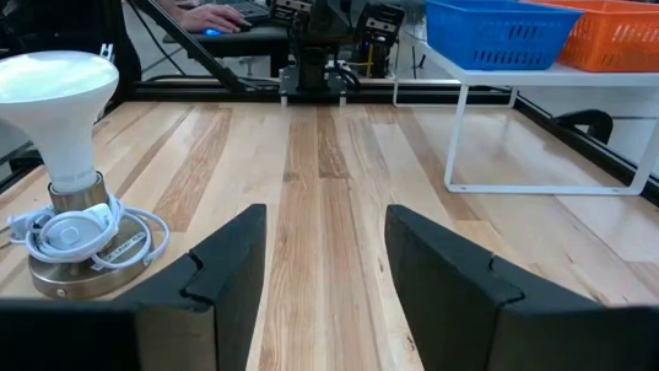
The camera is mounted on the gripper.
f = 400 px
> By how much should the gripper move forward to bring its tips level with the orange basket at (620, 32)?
29.1 cm
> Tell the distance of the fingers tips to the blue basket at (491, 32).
35.7 cm
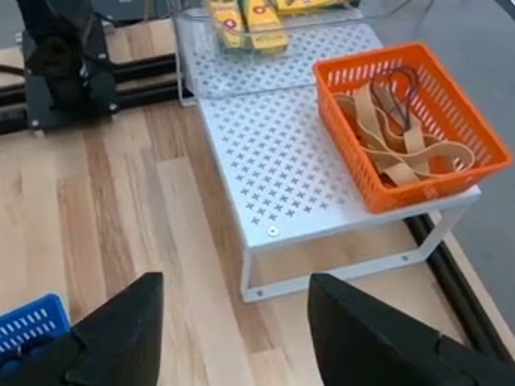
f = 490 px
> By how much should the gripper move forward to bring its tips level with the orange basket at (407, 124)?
37.1 cm
